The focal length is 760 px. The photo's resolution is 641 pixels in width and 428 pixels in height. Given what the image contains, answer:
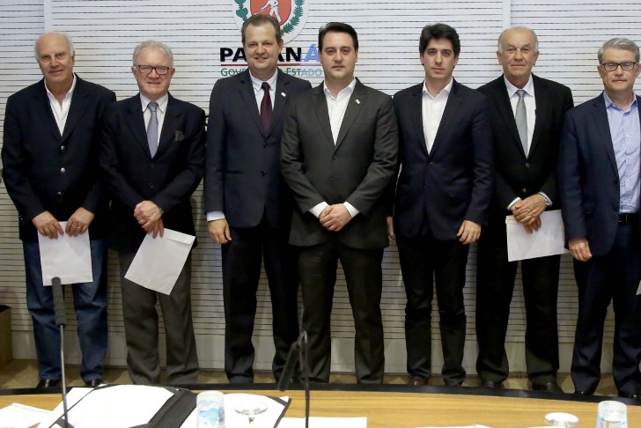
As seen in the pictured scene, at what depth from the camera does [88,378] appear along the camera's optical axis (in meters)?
4.27

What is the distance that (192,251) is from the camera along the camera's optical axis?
4.75 m

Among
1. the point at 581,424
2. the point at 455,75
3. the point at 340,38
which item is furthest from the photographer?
the point at 455,75

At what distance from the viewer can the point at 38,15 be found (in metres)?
4.73

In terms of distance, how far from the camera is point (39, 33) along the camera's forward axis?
4.74m

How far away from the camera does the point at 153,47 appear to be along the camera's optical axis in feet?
13.2

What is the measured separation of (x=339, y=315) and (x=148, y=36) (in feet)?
6.82

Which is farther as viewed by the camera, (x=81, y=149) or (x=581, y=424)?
(x=81, y=149)

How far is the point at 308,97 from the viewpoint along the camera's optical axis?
387 cm

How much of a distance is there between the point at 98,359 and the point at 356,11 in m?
2.51

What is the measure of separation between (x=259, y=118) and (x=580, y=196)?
171 centimetres

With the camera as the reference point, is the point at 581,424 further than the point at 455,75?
No

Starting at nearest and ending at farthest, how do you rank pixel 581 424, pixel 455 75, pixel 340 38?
pixel 581 424 → pixel 340 38 → pixel 455 75

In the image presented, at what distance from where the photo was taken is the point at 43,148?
4.07 metres

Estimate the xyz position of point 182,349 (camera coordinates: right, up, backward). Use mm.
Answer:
(-781, -766, -4309)

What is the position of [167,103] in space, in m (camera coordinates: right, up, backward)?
(-0.83, 0.60, -4.10)

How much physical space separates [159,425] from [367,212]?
6.72ft

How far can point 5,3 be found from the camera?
186 inches

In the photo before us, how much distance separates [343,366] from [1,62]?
9.39 feet

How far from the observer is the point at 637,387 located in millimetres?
3998

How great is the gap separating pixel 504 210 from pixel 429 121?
0.61 m

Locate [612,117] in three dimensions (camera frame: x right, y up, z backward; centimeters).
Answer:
(151, 50, -389)

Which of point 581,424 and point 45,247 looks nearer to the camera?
point 581,424
